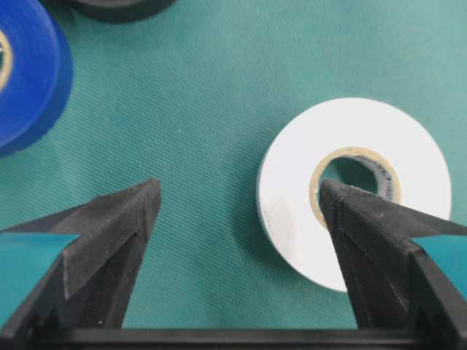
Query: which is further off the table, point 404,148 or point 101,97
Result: point 404,148
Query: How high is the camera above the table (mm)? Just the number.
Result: 203
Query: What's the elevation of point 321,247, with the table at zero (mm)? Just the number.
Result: 33
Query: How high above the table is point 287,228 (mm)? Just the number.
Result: 33
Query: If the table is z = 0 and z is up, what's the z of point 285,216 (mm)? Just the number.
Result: 33
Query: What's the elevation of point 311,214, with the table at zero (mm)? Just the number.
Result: 33
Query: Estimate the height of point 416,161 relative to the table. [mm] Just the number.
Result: 37
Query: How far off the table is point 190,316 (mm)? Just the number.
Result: 0
